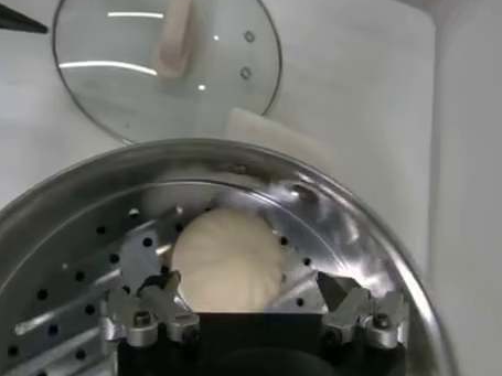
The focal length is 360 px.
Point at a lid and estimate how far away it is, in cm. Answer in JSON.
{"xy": [119, 25], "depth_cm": 45.0}
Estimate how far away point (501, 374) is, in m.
0.35
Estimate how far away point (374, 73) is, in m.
0.52
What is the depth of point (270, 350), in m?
0.14
